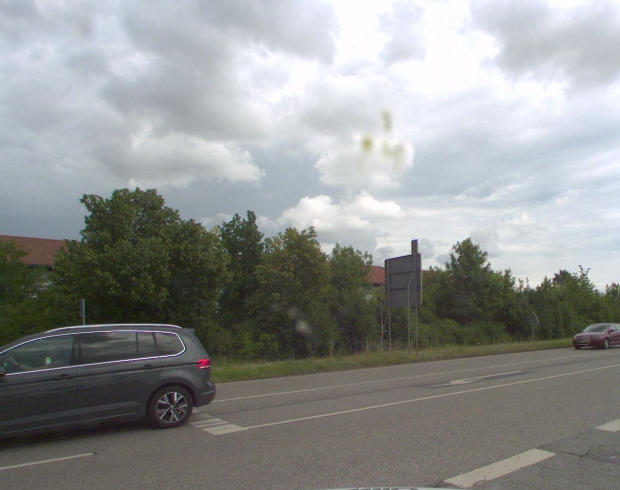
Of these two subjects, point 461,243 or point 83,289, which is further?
point 461,243

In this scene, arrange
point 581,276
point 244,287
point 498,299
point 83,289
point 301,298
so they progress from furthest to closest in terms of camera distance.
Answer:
point 581,276 → point 498,299 → point 244,287 → point 301,298 → point 83,289

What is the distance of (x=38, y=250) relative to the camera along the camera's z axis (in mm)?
40661

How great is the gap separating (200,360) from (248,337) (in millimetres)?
15491

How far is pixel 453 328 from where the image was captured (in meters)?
30.3

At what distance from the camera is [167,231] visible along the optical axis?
22.1 metres

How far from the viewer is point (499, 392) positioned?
894 cm

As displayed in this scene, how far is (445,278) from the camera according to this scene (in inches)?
1340

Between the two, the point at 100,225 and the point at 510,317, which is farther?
the point at 510,317

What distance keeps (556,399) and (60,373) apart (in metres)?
8.29

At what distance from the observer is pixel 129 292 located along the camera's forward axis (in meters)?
21.0

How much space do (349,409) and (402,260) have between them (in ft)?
46.8

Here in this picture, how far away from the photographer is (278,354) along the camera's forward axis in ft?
76.7

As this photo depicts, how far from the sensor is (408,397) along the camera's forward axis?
8945mm

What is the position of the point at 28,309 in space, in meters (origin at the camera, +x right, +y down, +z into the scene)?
(-13.43, 3.28, 23.69)

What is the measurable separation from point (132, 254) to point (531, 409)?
689 inches

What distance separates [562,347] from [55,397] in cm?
2536

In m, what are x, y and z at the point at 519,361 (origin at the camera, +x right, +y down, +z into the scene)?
(8.58, 4.59, 16.83)

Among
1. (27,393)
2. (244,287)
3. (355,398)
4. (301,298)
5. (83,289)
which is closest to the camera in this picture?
(27,393)

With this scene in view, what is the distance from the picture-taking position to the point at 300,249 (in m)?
26.8

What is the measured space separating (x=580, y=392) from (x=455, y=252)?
2818 cm

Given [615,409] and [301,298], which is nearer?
[615,409]

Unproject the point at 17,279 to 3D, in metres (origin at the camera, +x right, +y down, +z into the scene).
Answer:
(-14.67, 1.95, 25.25)
